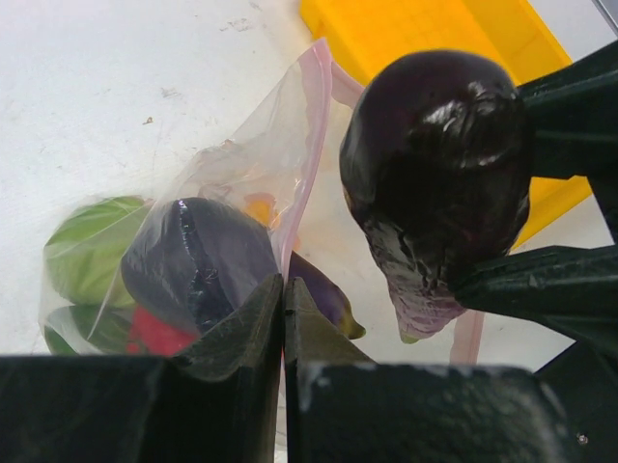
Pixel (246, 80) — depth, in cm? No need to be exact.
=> It's 46 cm away.
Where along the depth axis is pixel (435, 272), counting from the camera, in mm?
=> About 104 mm.
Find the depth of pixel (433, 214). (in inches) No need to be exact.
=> Estimated at 3 in.
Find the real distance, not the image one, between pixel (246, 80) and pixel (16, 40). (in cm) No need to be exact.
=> That's roughly 23 cm.
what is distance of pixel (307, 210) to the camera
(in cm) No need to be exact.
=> About 43 cm from the camera.
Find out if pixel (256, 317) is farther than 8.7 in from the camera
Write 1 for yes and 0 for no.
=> 0
